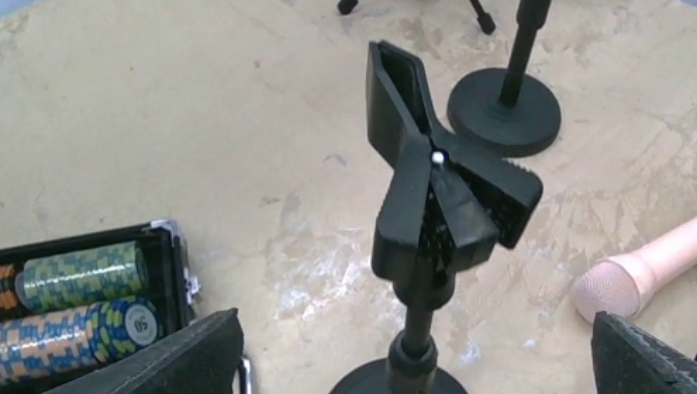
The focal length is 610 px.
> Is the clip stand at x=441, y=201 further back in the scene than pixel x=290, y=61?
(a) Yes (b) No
b
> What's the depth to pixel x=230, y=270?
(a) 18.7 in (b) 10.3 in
a
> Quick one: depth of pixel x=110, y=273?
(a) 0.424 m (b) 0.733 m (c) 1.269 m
a
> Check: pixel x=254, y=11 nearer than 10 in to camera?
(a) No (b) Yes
a
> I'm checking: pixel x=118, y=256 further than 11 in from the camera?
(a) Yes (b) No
a
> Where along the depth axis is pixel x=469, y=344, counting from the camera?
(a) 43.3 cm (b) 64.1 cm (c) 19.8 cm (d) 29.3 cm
a
